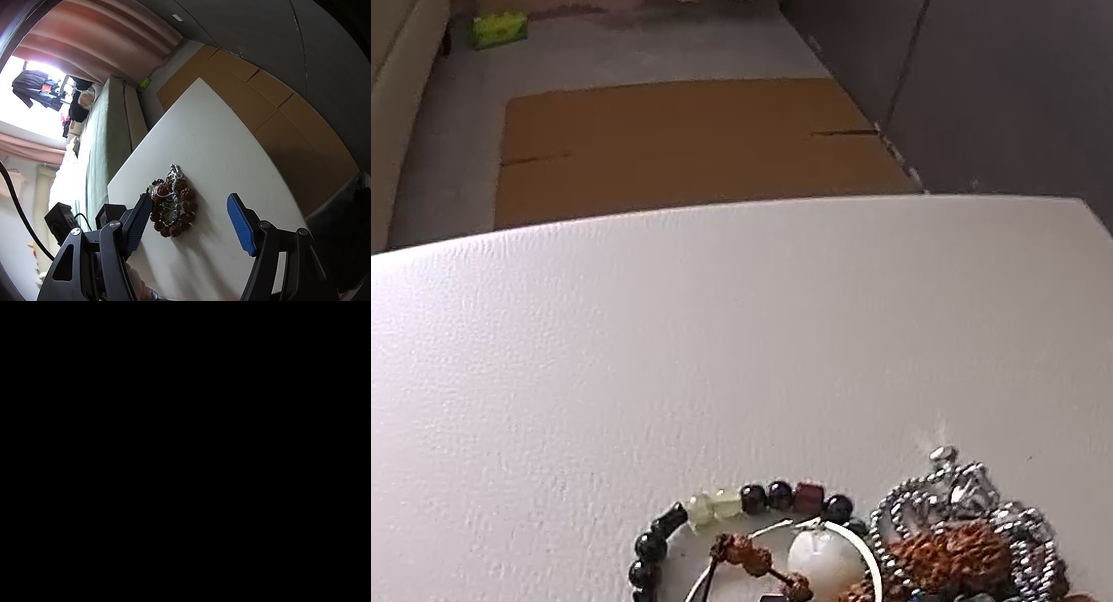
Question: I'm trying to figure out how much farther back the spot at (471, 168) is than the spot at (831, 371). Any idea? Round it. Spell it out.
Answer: seventy-nine centimetres

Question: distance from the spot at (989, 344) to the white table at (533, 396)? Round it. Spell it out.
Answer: fourteen centimetres

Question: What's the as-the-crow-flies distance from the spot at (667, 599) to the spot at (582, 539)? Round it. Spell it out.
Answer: three centimetres

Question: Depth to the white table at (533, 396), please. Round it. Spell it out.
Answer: seventeen centimetres

